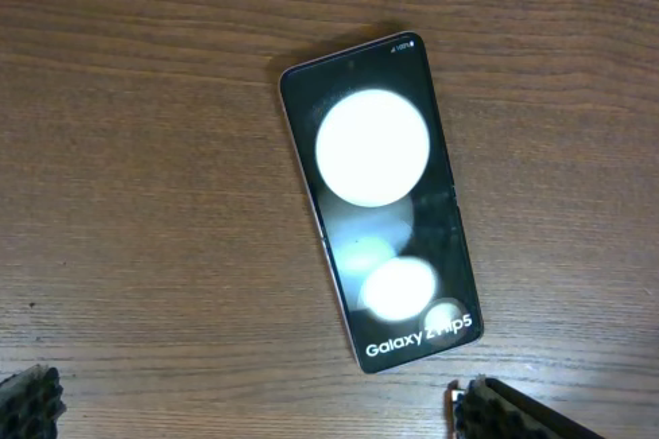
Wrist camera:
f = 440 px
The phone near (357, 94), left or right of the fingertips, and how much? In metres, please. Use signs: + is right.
+0.042

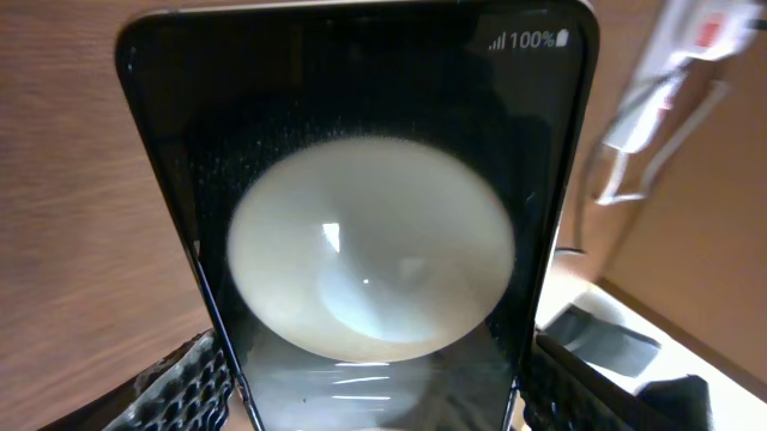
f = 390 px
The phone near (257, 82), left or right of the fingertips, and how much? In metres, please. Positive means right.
-0.019

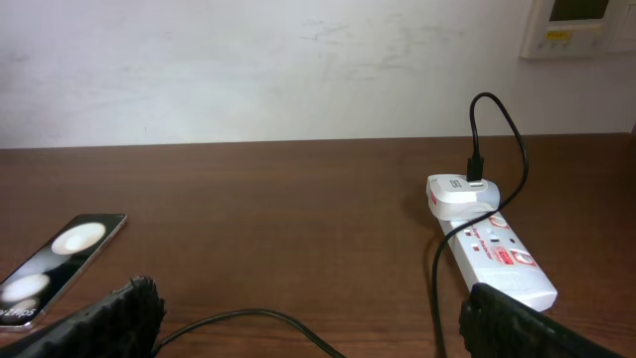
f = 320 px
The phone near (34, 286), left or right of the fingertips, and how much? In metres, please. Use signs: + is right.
-0.282

